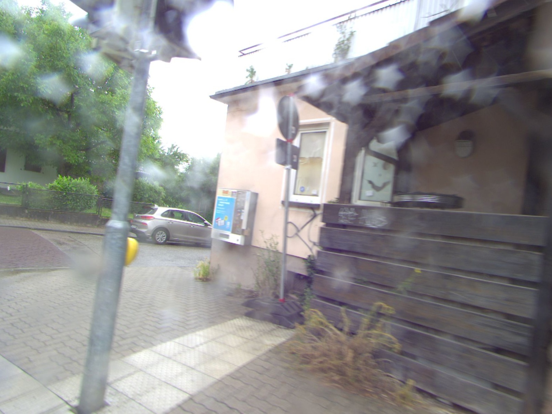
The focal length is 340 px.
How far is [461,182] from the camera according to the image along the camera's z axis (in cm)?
433

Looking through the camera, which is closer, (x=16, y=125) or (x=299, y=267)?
(x=299, y=267)

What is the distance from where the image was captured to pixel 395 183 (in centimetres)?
474

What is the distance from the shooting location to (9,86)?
1522cm

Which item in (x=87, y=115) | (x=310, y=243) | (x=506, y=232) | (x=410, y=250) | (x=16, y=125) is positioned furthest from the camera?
(x=16, y=125)

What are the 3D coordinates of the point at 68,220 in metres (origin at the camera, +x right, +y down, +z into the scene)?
(-8.68, 0.57, 14.24)

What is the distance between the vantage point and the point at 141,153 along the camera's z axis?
2162cm

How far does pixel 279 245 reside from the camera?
20.3 feet

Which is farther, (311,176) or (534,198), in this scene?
(311,176)

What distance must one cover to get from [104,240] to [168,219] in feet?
7.88

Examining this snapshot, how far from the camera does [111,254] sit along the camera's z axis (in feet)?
31.1

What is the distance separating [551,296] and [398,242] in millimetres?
1105

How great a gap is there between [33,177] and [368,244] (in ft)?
86.7

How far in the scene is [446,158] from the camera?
4.48m

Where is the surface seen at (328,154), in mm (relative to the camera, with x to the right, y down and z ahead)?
(876, -848, 5732)

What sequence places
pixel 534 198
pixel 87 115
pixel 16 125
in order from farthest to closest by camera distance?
pixel 16 125, pixel 87 115, pixel 534 198

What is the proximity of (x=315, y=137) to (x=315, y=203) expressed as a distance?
1.14 meters

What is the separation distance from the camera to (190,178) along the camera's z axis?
2310 cm

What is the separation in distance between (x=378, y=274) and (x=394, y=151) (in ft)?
8.68

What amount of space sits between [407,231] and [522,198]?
1.89m

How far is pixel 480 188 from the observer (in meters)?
4.18

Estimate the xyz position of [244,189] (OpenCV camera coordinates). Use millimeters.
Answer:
(-655, -353, 7045)

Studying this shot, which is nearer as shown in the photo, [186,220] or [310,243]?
[310,243]
